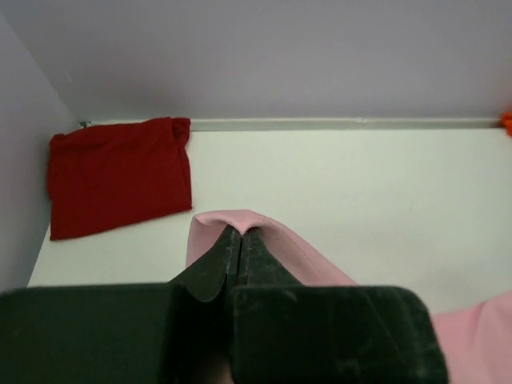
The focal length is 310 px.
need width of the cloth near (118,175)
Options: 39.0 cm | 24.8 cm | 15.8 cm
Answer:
24.8 cm
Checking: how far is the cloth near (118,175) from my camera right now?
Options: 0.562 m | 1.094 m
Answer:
0.562 m
